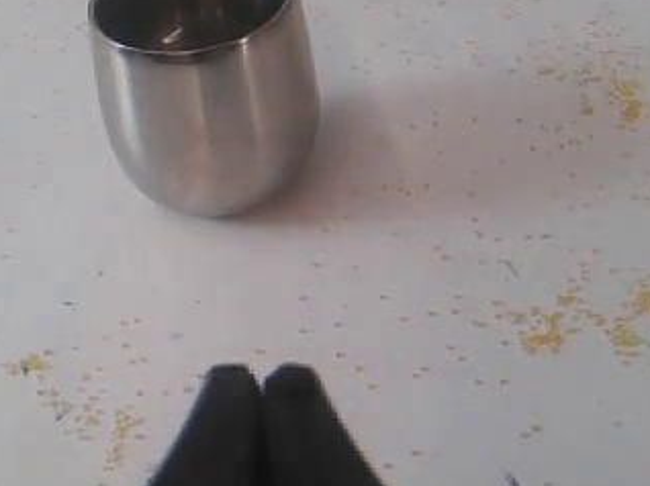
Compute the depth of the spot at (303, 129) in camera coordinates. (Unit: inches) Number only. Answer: 13.4
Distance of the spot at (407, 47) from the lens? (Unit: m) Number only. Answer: 0.416
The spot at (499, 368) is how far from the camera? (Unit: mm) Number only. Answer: 300
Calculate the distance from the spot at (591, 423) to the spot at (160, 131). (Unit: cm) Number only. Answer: 15.4
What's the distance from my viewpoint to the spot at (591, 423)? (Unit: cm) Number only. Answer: 28.5
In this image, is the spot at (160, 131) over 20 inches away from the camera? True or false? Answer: False
